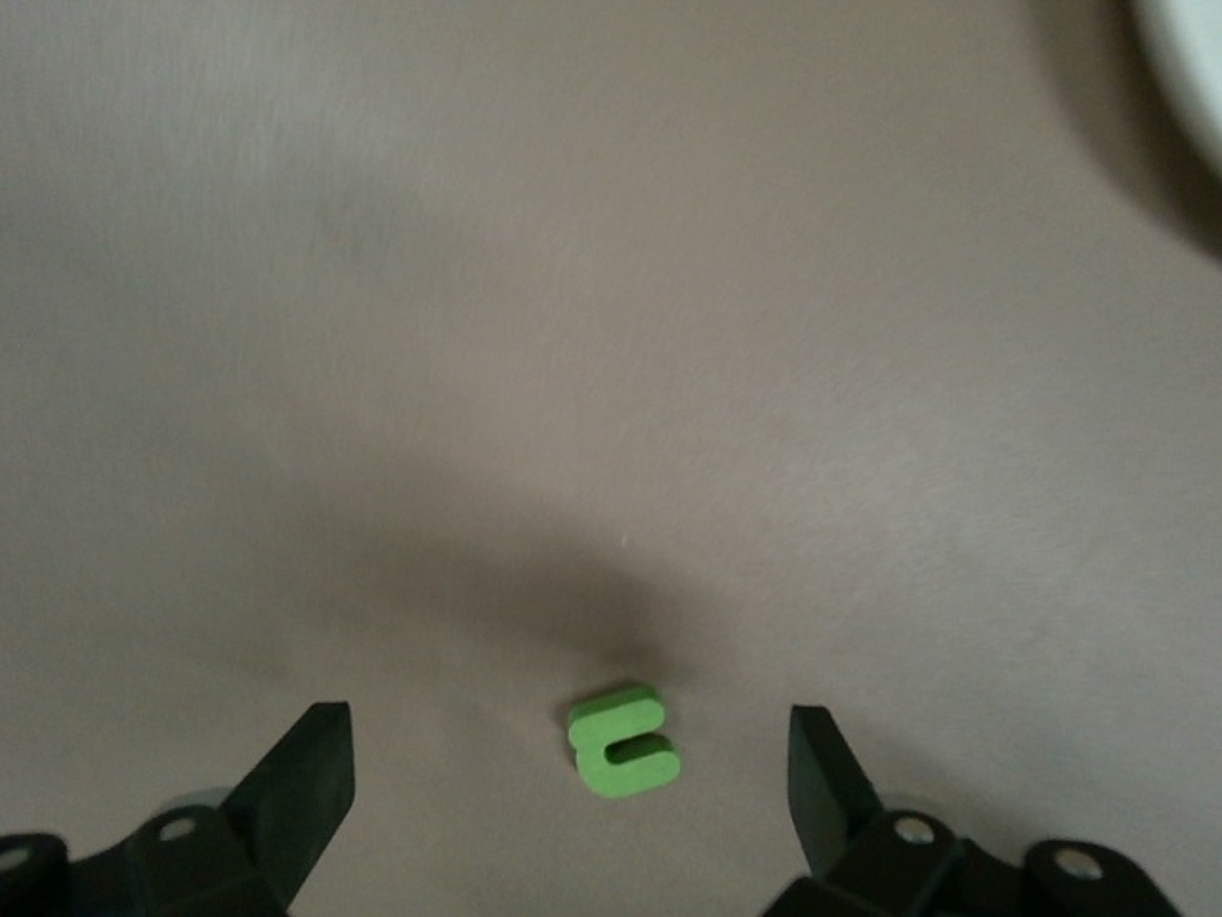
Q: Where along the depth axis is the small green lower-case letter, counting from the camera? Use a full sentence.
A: In this image, the depth of the small green lower-case letter is roughly 180 mm.
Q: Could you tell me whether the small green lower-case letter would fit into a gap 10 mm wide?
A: nope
